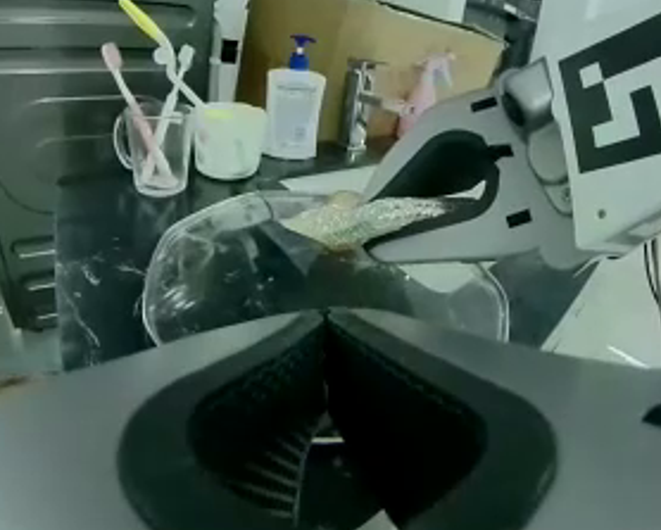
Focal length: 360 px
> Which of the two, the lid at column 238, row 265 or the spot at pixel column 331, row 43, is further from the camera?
The spot at pixel column 331, row 43 is further.
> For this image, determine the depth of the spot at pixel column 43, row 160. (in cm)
That's 58.3 cm.
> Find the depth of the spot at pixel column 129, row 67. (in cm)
The depth is 57.5 cm.
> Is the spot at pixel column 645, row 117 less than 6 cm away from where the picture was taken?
no
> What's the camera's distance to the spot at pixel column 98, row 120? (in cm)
I'd say 60.2 cm.
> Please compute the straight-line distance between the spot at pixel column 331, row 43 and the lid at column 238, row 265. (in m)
I get 0.546 m.
